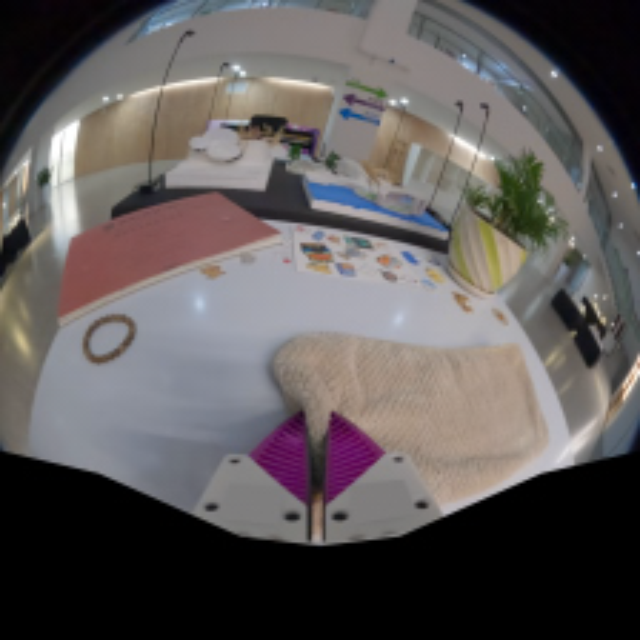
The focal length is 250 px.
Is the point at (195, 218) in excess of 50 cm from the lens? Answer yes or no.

no

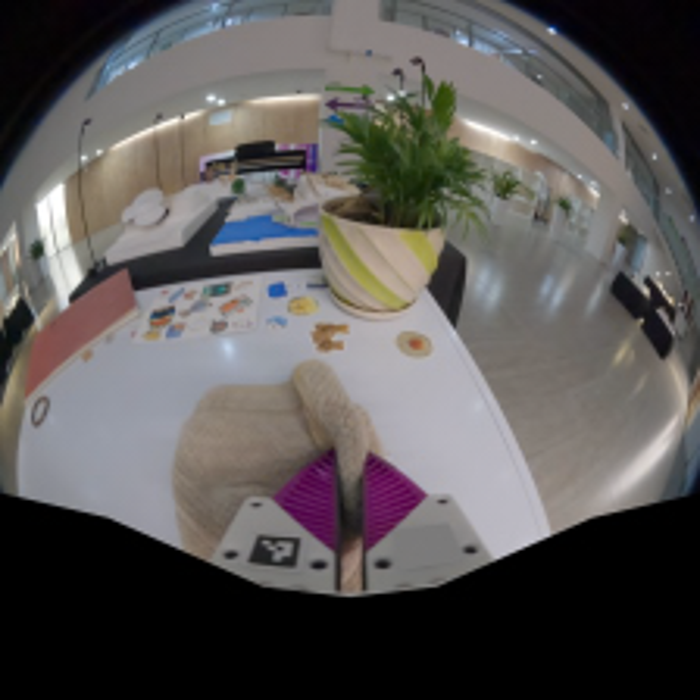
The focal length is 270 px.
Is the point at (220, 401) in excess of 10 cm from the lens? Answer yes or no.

yes

